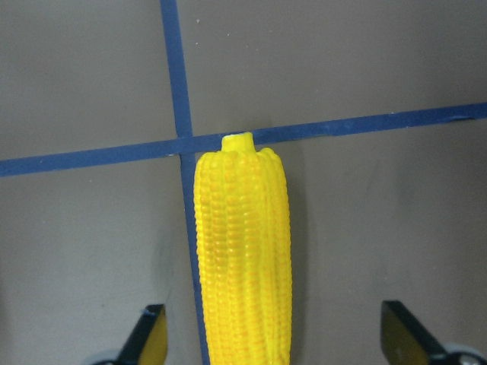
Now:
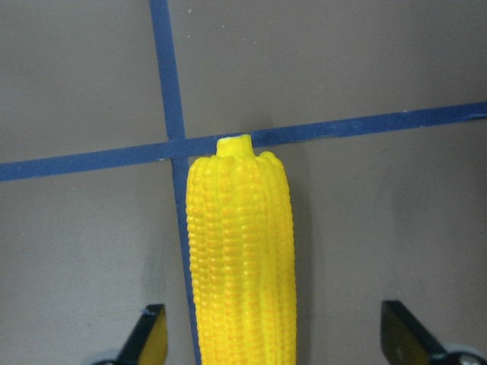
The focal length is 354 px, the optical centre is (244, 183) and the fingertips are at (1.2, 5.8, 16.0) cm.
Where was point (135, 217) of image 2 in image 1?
[146, 207]
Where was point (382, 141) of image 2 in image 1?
[371, 140]
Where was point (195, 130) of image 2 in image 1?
[202, 128]
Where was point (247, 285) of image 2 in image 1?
[248, 265]
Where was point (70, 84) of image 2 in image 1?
[89, 85]
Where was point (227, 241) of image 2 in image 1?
[230, 226]
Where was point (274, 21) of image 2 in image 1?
[275, 30]
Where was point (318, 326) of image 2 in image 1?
[311, 308]
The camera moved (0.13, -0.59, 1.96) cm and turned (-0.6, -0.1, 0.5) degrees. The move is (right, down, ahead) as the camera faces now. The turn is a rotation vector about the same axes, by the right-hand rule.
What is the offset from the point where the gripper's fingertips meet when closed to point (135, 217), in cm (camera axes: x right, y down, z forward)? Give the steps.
In image 1: (146, 207)
Lens distortion: small
Without the rotation = (146, 207) rotated by (0.6, 0.1, -0.5) degrees = (147, 204)
Shift in y = 204 - 217 = -13 px
Pixels from centre = 204 - 183 = 21 px
Depth = (focal length × move down - pixels from centre × move ahead) / shift = (354 × (-0.59) - 21 × 1.96) / (-13) = (-208.86 - 41.16) / (-13) = -250.02 / (-13) = 19.2 cm
Right of the camera = (x - centre x) × depth / focal length = (135 - 244) × 19.2 / 354 = -5.9 cm
Down from the camera = (y - centre y) × depth / focal length = (217 - 183) × 19.2 / 354 = 1.8 cm
Offset = (right, down, depth) - fingertips = (-5.9, 1.8, 19.2) - (1.2, 5.8, 16.0) = (-7.1, -4.0, 3.2) cm
Between the fingers? no
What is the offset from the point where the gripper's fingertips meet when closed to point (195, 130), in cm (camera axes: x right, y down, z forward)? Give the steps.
In image 1: (202, 128)
Lens distortion: small
Without the rotation = (202, 128) rotated by (0.6, 0.1, -0.5) degrees = (202, 125)
Shift in x = 202 - 195 = 7 px, too small to triangulate
Depth by eye ≈ 19.8 cm
Right of the camera = (x - centre x) × depth / focal length = (195 - 244) × 19.8 / 354 = -2.7 cm
Down from the camera = (y - centre y) × depth / focal length = (130 - 183) × 19.8 / 354 = -3.0 cm
Offset = (right, down, depth) - fingertips = (-2.7, -3.0, 19.8) - (1.2, 5.8, 16.0) = (-3.9, -8.8, 3.8) cm
Between the fingers? no
